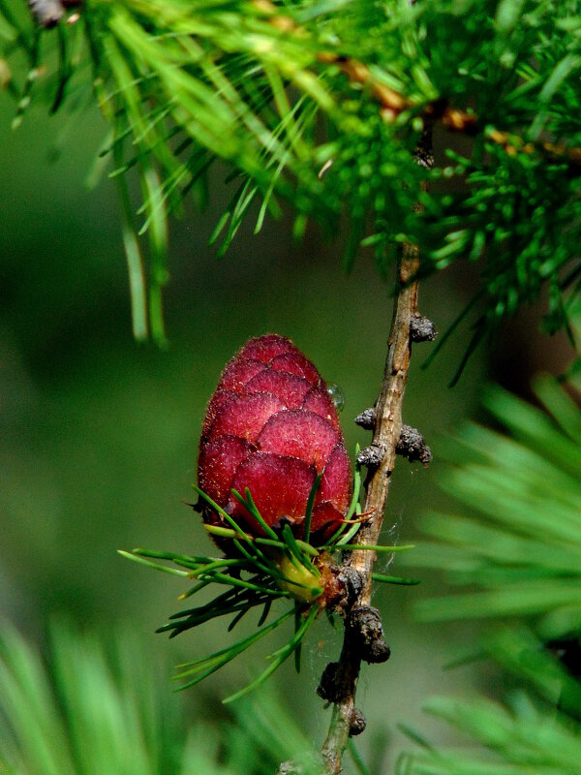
Estimate the distance between the camera and the red larch cone at (273, 441).
roughly 125 mm
If you measured straight from the dark brown nodule at (368, 634) to the red larch cone at (273, 441) with a ruler, what would you get?
roughly 20 mm
The dark brown nodule at (368, 634) — depth?
roughly 124 mm
Please tell me the depth of the point at (42, 3) as seen from the camera.
roughly 99 mm
